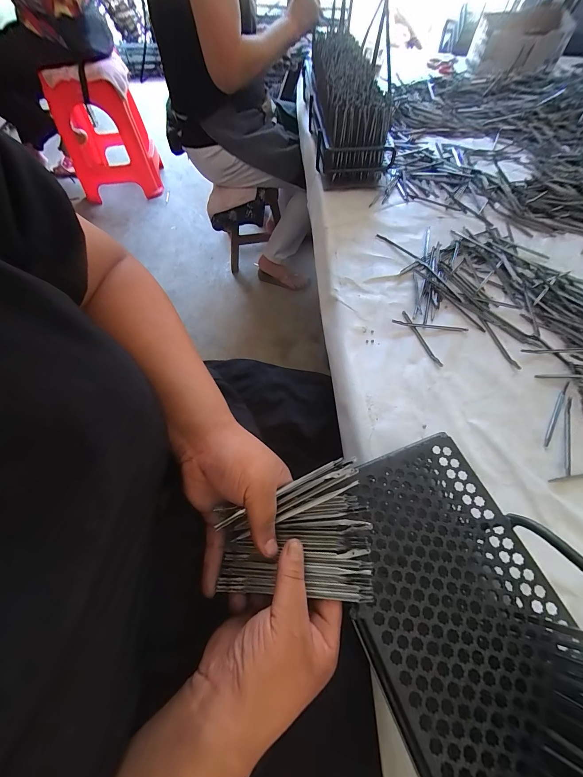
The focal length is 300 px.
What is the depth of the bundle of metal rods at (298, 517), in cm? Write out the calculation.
Opposite edges: (216, 527), (372, 527)
Real size ≈ 12.9 cm
Size in pixels = 372 - 216 = 156 px
Distance from the camera = focal length * real size / size in pixels = 300 * 12.9 / 156 = 24.8 cm
